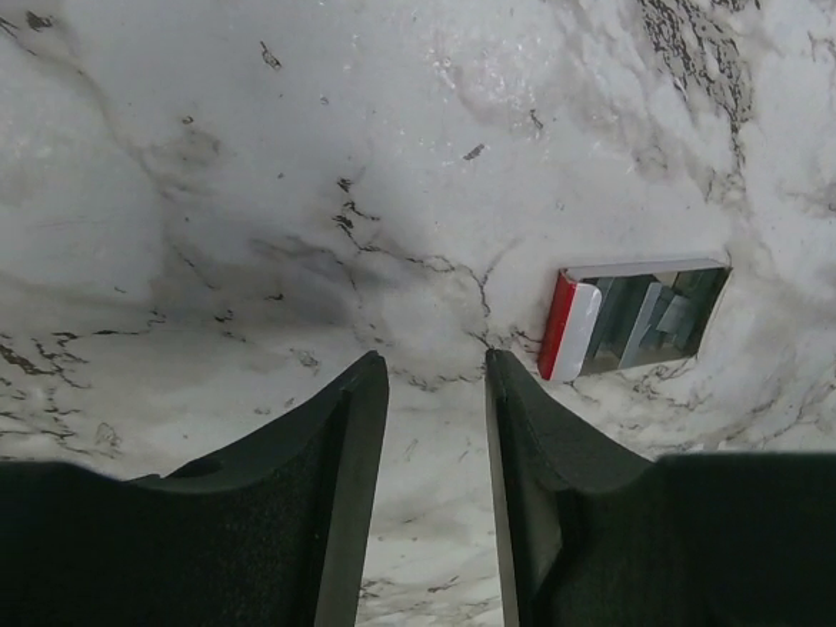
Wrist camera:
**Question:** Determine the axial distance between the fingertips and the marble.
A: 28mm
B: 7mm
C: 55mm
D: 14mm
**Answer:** A: 28mm

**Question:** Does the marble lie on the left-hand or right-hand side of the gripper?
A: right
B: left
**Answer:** B: left

